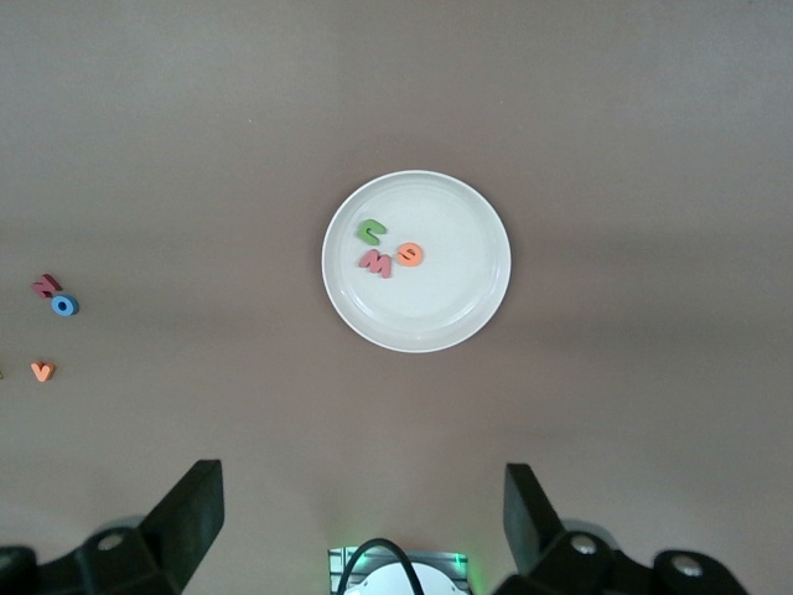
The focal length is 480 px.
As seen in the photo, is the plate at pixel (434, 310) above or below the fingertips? above
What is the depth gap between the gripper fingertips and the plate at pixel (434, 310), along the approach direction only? roughly 38.0 cm
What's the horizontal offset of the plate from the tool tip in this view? right 5.3 cm
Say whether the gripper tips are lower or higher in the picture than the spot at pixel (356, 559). higher
